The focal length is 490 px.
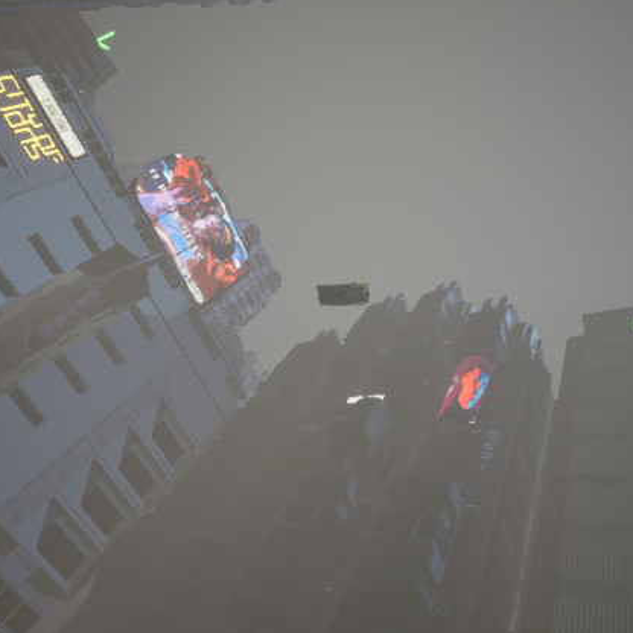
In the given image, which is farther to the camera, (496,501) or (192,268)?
(192,268)

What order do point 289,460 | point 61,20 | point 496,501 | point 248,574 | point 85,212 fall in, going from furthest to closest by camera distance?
point 61,20 > point 289,460 > point 85,212 > point 496,501 > point 248,574

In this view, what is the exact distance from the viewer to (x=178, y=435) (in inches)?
2602

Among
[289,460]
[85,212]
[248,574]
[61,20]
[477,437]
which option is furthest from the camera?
[61,20]

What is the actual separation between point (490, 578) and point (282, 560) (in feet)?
66.2

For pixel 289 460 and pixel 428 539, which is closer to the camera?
pixel 428 539

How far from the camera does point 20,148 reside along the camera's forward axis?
5651cm

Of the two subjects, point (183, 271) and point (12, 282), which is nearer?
point (12, 282)

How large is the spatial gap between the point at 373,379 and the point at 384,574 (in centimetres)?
3648

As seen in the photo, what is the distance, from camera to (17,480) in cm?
4833

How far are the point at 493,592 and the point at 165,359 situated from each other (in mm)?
48160

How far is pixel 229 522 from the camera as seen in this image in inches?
2385

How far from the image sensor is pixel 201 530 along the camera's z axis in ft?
207

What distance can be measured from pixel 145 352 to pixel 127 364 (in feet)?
10.5

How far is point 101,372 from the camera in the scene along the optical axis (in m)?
58.3

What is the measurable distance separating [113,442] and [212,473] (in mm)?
16013

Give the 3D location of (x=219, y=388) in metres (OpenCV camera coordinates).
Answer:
(-14.82, 11.47, 73.13)

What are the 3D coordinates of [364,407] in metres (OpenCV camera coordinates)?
(6.14, 12.16, 62.39)

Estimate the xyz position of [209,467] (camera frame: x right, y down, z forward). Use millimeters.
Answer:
(-16063, 22902, 70009)

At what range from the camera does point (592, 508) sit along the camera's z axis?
42427 millimetres

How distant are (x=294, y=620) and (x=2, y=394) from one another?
122 feet

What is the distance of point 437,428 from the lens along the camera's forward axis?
62.2 metres

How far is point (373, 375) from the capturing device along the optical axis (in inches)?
2932
